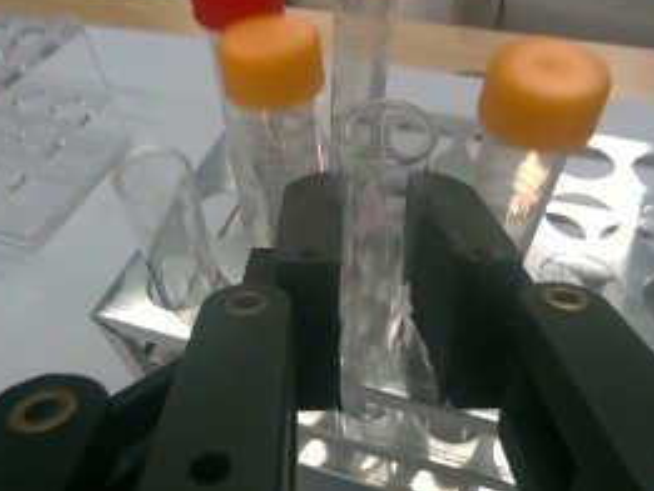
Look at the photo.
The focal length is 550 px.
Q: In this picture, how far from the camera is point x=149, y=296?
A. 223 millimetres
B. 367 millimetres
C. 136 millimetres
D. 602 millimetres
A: C
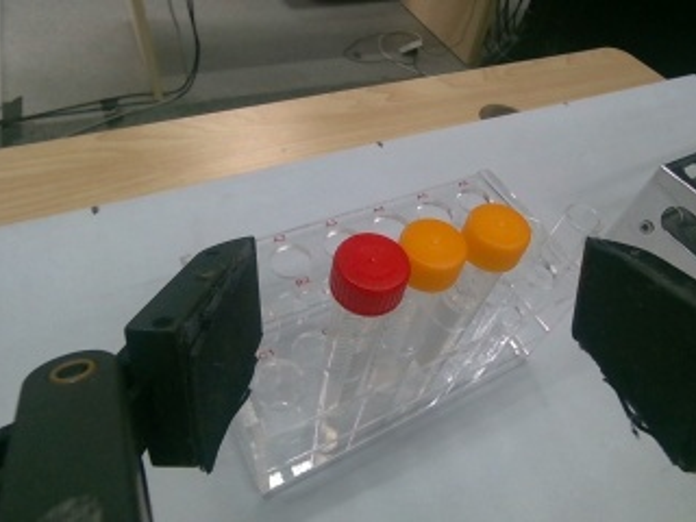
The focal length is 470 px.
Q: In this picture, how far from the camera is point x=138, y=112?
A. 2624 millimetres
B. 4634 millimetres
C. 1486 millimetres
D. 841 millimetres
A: C
